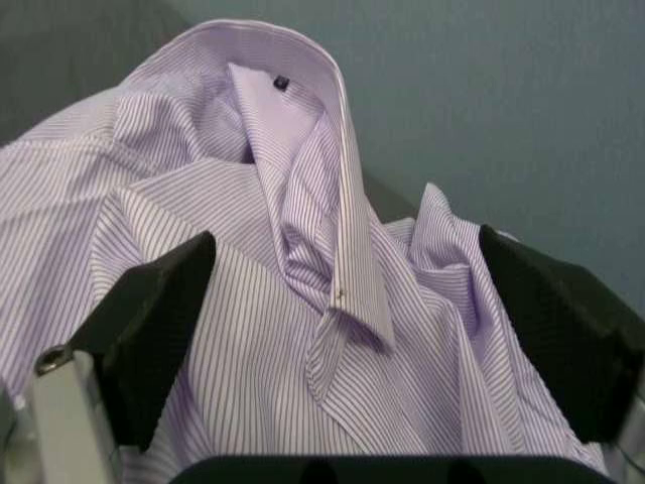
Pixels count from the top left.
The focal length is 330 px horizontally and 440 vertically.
Where along the depth axis is the spot at (473, 204), counting from the camera, in millimeters? Leave out the unit.
Answer: 386
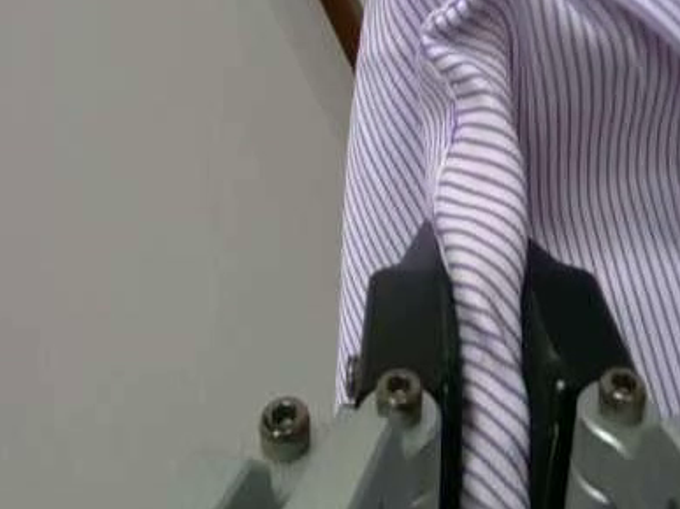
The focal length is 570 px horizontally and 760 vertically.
Where along the depth axis is the spot at (308, 78), counting from the camera, in millimeters? Leave out the unit.
Answer: 894
